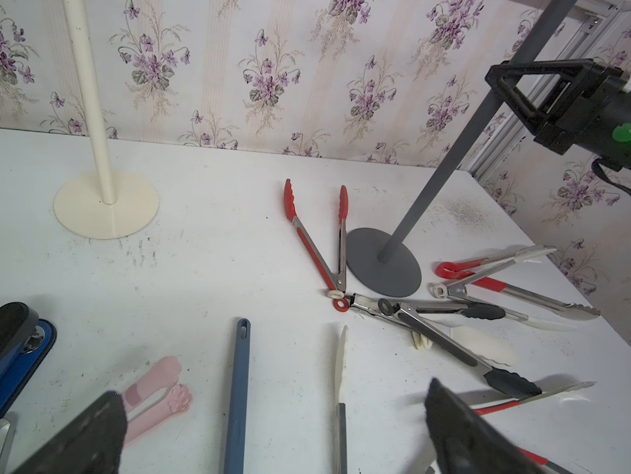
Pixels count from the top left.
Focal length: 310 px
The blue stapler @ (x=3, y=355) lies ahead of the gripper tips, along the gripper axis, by 13.0 centimetres.
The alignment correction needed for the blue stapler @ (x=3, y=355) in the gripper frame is 23.7 centimetres left and 12.3 centimetres down.
